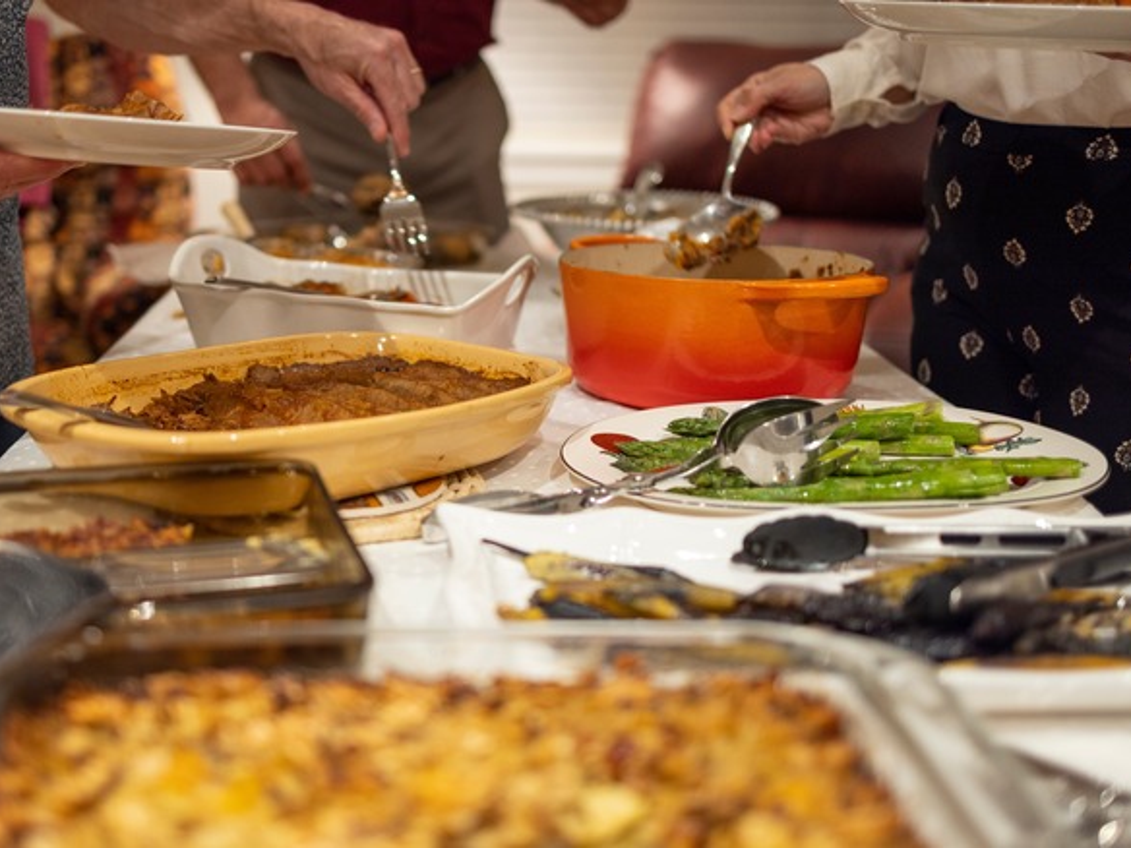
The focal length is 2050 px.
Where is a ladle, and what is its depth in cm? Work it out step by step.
Location: (736, 444)
Opposite edges: (458, 502), (845, 405)
Span in pixels = √((845 − 458)² + (502 − 405)²) = 399 px
True span ≈ 25.2 cm
Distance = focal length × true span / span in pixels = 2050 × 25.2 / 399 = 129.5 cm
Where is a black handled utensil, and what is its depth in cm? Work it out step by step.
Location: (895, 543)
Opposite edges: (733, 558), (1128, 531)
Span in pixels = √((1128 − 733)² + (558 − 531)²) = 396 px
True span ≈ 22.1 cm
Distance = focal length × true span / span in pixels = 2050 × 22.1 / 396 = 114.4 cm
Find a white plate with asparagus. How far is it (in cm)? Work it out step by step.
Location: (870, 467)
Opposite edges: (560, 455), (1106, 463)
Span in pixels = √((1106 − 560)² + (463 − 455)²) = 546 px
True span ≈ 35.4 cm
Distance = focal length × true span / span in pixels = 2050 × 35.4 / 546 = 132.9 cm
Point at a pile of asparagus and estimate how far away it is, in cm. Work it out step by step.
Location: (864, 459)
Opposite edges: (616, 455), (1081, 463)
Span in pixels = √((1081 − 616)² + (463 − 455)²) = 465 px
True span ≈ 29.9 cm
Distance = focal length × true span / span in pixels = 2050 × 29.9 / 465 = 131.8 cm
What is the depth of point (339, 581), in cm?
103.6
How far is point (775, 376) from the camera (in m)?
1.52
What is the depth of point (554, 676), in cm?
98.6
